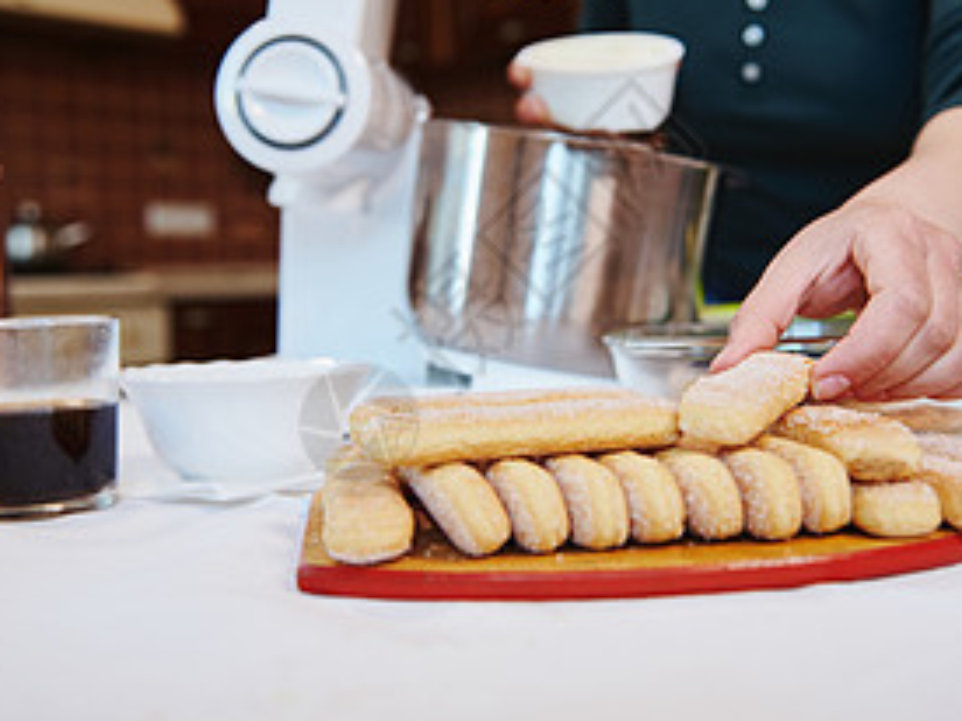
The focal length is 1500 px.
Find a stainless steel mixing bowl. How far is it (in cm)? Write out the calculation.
Pixel: (550, 243)
Endpoints: (414, 250), (704, 236)
Size in pixels = √((704 - 414)² + (250 - 236)²) = 290 px
Physical size ≈ 17.0 cm
Depth = focal length · physical size / size in pixels = 1500 · 17.0 / 290 = 87.9 cm
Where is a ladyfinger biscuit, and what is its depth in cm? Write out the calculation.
Pixel: (508, 425)
Endpoints: (351, 432), (676, 418)
Size in pixels = √((676 - 351)² + (432 - 418)²) = 325 px
Physical size ≈ 12.2 cm
Depth = focal length · physical size / size in pixels = 1500 · 12.2 / 325 = 56.3 cm
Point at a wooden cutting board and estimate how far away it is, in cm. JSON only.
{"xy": [690, 561], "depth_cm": 52.4}
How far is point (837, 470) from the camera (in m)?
0.548
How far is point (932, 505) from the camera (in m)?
0.550
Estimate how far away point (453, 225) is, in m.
0.876
